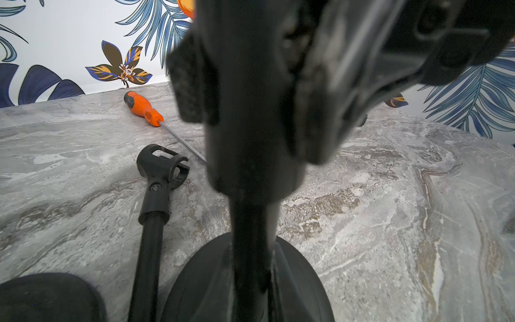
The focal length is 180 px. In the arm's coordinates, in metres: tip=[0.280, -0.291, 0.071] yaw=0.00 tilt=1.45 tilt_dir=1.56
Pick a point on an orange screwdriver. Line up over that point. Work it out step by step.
Orange screwdriver: pixel (142, 107)
Going straight down, the gripper lands at: (246, 304)
Offset right in the picture: about -0.189 m
Offset up in the picture: about 0.245 m
Picture right, in the arm's axes = (cos(yaw), sin(yaw)) = (cos(0.00), sin(0.00)) = (1.000, 0.000)
Picture up, in the arm's axes = (-sin(yaw), cos(yaw)) = (0.000, 1.000)
Move = offset right * picture right + offset up * picture up = -0.189 * (1.000, 0.000) + 0.245 * (0.000, 1.000) = (-0.189, 0.245) m
Goal = tip + move = (0.280, -0.291) + (-0.189, 0.245) = (0.091, -0.046) m
Distance to move = sqrt((-0.189)^2 + 0.245^2) = 0.309 m
Already lined up (within 0.02 m)? 0.309 >= 0.02, so no
